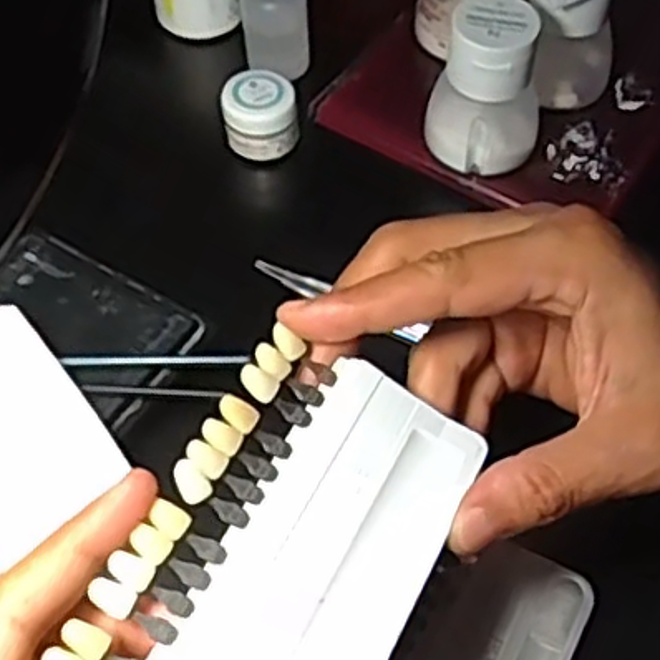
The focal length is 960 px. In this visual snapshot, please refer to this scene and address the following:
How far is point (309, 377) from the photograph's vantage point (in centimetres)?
28.4

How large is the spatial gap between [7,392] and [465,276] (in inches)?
6.77

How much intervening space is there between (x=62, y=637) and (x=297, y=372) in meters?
0.099

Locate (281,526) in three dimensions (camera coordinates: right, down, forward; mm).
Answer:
(-13, 53, 259)

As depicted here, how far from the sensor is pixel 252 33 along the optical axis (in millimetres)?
472

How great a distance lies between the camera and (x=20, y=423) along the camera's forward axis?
341 mm

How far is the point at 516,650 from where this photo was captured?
311 millimetres

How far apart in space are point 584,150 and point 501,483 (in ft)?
0.749

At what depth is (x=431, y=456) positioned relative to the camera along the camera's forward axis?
28.1cm

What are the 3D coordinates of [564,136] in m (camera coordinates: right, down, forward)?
(0.109, -0.089, 0.449)

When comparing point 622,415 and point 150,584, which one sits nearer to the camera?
point 150,584

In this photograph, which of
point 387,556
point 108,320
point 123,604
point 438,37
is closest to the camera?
point 123,604

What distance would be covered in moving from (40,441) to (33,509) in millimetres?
24

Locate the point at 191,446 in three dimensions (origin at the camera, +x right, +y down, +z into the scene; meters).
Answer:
(-0.037, 0.031, 0.258)

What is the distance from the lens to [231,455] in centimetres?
26.2

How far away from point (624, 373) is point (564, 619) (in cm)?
9.4

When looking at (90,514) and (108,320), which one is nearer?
(90,514)

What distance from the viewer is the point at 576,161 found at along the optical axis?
437 millimetres

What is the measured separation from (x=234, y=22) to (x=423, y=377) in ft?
0.875

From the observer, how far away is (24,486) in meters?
0.333

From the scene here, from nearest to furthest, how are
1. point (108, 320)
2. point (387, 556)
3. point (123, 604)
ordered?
point (123, 604)
point (387, 556)
point (108, 320)

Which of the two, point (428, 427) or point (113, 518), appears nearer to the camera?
point (113, 518)

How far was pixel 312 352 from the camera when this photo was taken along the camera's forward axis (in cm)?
28.7
